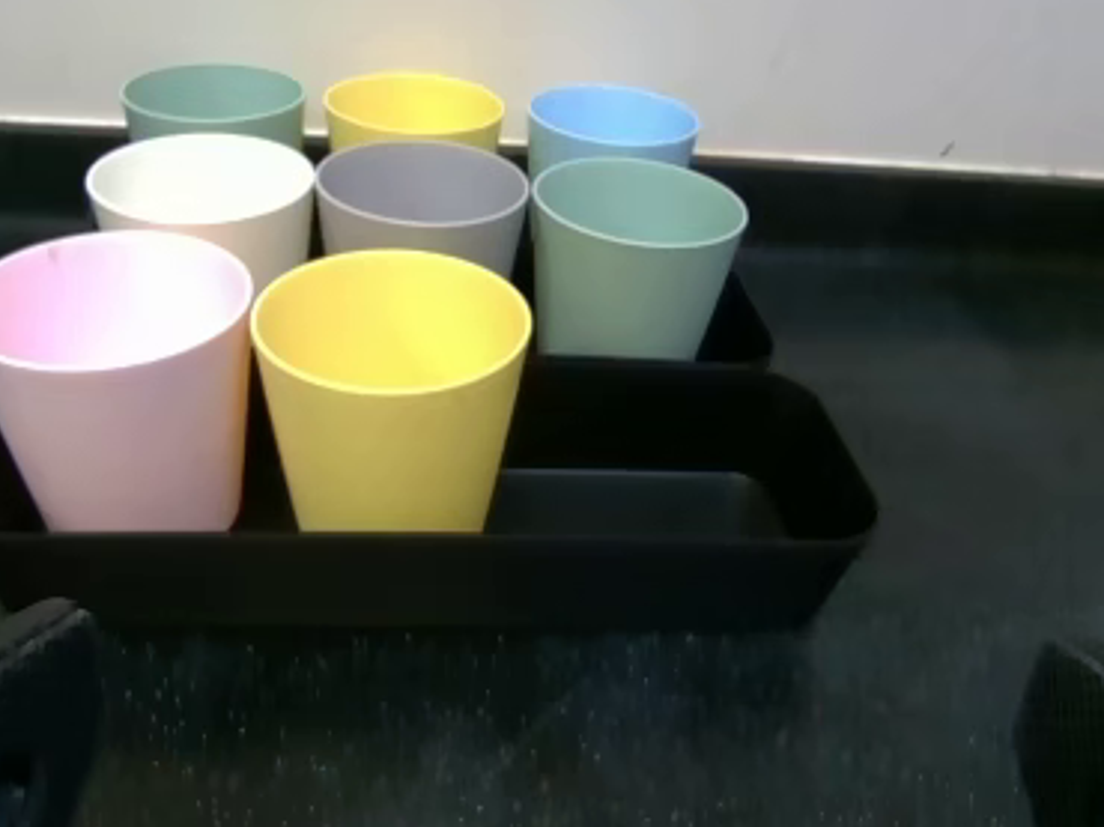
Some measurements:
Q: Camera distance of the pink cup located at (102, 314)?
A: The estimated depth of the pink cup located at (102, 314) from the camera is 285 mm.
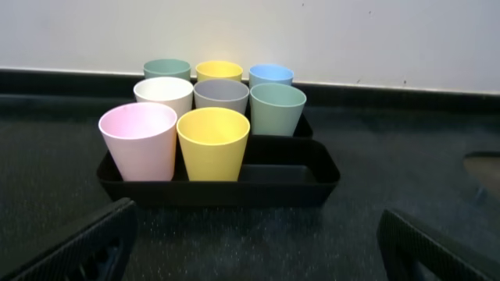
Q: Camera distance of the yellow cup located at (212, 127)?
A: The estimated depth of the yellow cup located at (212, 127) from the camera is 295 mm.
